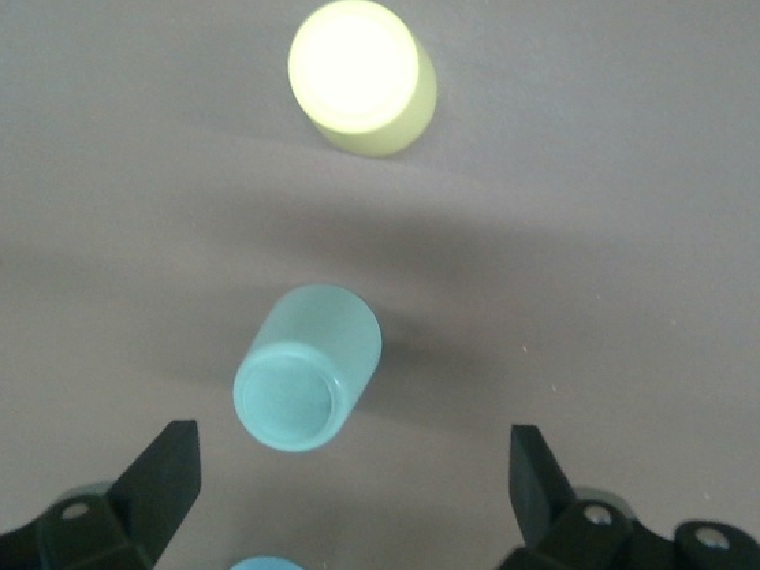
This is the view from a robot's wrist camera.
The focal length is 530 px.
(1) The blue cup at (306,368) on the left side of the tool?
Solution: Yes
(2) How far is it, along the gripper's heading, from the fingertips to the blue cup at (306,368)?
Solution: 8.4 centimetres
